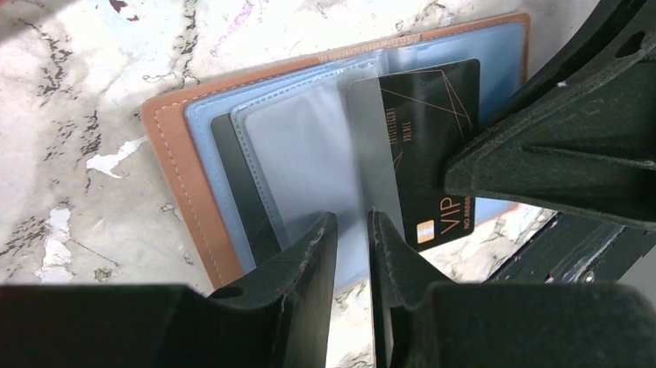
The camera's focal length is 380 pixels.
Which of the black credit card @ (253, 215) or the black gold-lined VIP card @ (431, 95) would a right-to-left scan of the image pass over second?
The black credit card.
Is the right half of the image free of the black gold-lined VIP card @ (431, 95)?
No.
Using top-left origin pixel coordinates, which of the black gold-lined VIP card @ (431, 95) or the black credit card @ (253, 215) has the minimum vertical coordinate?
The black gold-lined VIP card.
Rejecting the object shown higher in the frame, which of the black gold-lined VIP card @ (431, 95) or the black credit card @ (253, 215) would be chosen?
The black credit card.
